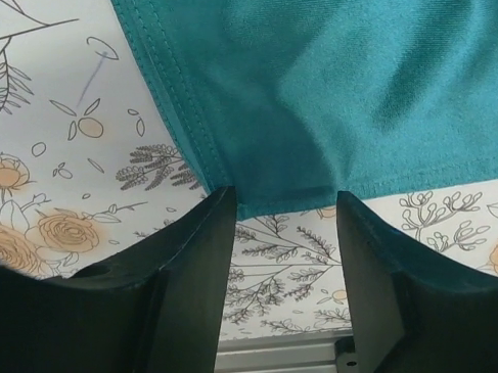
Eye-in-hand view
Q1. What about the cloth @ (365,48), within 10 centimetres of the jaw tips?
A1. Yes.

